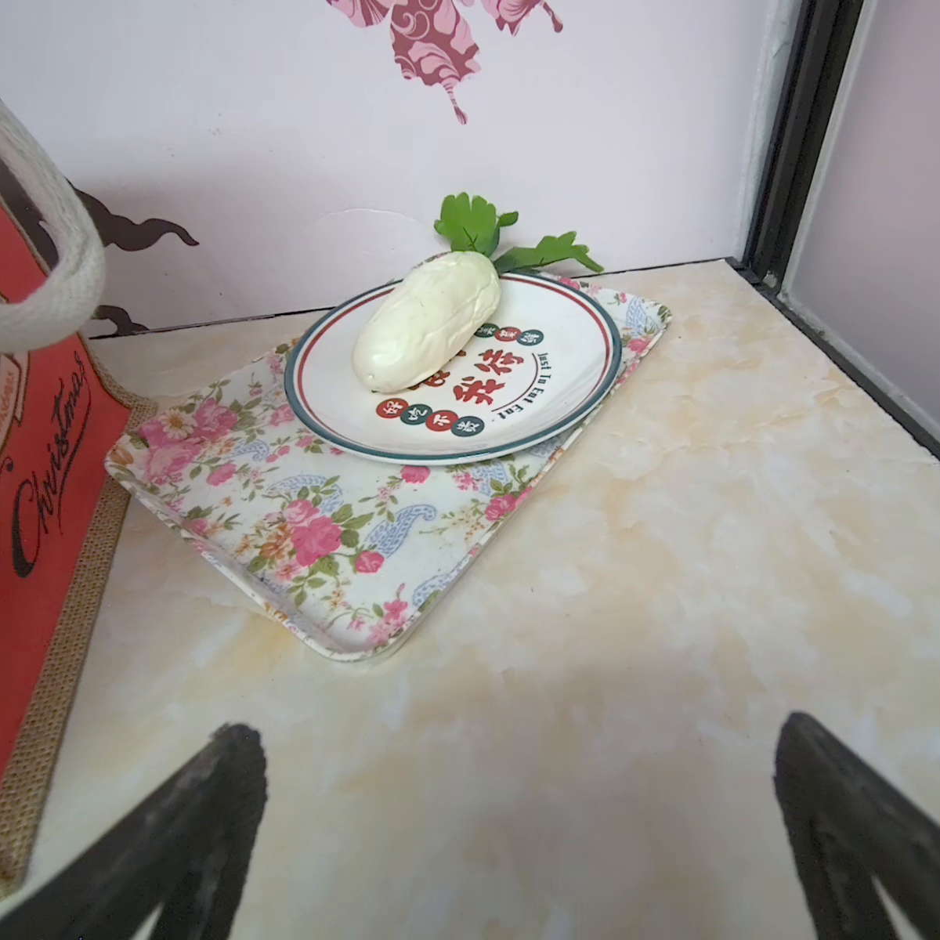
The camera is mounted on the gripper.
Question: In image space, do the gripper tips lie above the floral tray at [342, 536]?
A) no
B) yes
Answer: A

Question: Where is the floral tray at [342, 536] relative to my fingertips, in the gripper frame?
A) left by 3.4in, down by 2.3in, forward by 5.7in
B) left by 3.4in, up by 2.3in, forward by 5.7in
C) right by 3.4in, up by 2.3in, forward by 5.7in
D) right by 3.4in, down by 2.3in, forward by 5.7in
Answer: A

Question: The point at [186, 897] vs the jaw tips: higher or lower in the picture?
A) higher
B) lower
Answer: B

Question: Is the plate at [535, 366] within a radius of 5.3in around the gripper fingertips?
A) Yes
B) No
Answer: B

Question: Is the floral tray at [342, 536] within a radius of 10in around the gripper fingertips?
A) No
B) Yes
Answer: B

